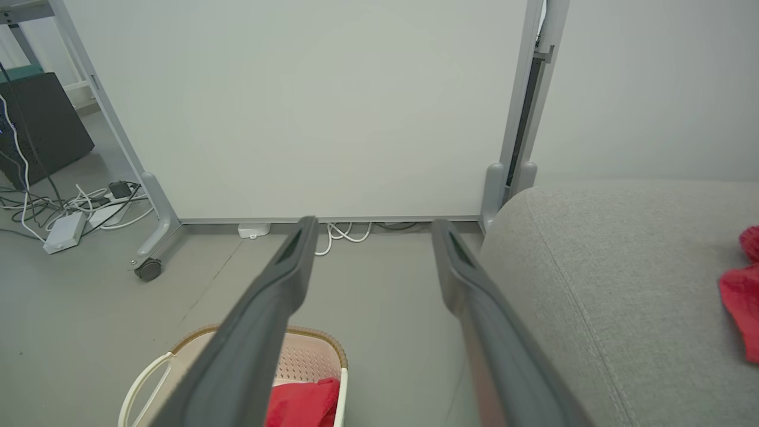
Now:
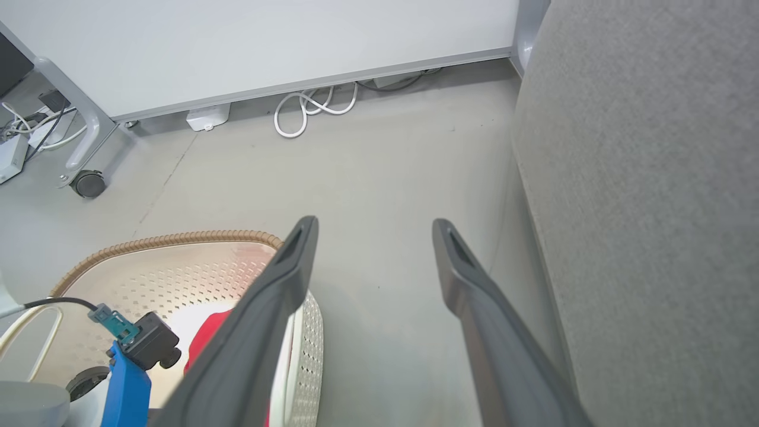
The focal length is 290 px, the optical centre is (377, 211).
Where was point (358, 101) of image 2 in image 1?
[371, 233]
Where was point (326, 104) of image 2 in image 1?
[347, 233]
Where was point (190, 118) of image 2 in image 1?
[240, 228]
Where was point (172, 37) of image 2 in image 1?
[253, 179]
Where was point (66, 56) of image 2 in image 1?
[168, 175]
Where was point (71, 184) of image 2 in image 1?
[138, 268]
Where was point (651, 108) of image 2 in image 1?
[517, 299]
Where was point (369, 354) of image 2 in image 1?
out of view
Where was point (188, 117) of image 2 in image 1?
[239, 227]
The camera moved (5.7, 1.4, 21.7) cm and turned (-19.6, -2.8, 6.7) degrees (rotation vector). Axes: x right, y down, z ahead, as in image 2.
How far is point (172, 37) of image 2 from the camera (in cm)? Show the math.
Match in image 1: (253, 179)
Lens distortion: too large to triangulate
Depth by eye ≈ 52.5 cm
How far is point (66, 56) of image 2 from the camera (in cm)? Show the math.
Match in image 1: (168, 175)
Lens distortion: too large to triangulate
Depth by eye ≈ 54.8 cm
